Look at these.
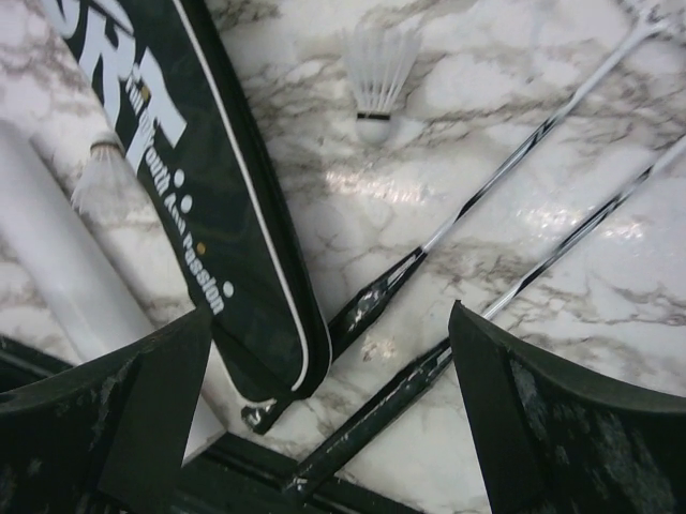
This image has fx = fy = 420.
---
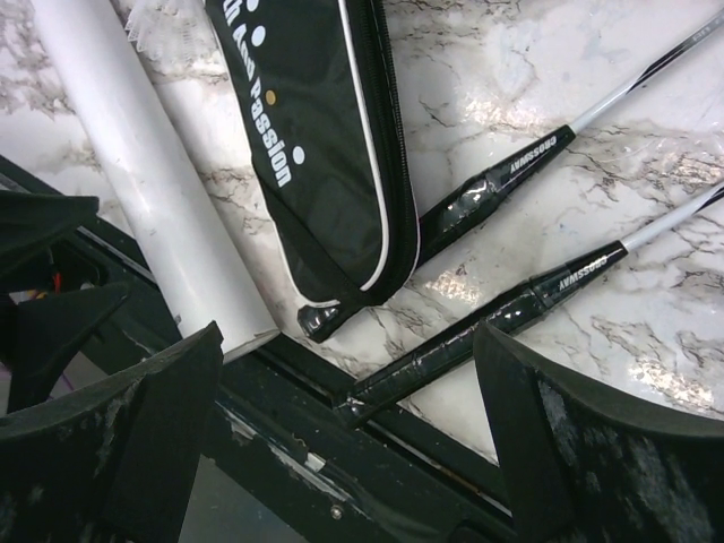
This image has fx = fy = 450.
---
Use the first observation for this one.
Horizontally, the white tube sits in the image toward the left.
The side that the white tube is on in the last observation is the left.
